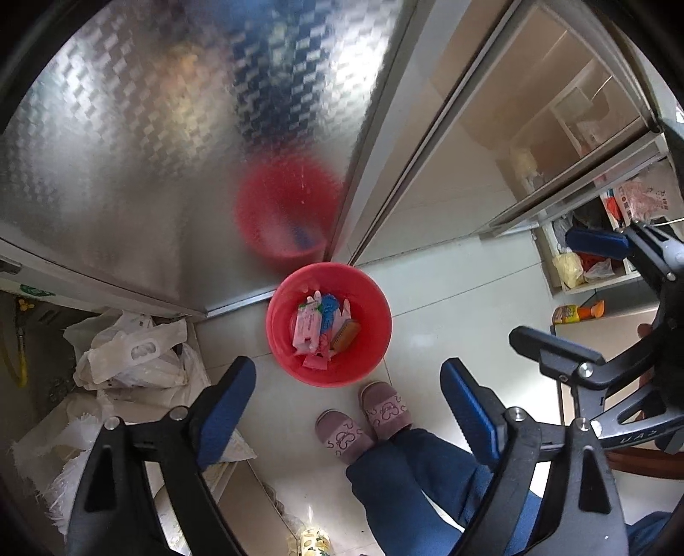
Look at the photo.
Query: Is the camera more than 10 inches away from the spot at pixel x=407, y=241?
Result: yes
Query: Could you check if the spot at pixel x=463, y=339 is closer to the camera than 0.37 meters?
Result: no
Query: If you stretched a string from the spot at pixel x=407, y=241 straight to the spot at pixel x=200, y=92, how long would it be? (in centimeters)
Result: Close to 57.0 centimeters.
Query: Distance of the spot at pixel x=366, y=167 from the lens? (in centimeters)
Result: I'd say 22.8 centimeters.
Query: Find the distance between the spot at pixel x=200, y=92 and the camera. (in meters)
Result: It's about 0.090 meters away.
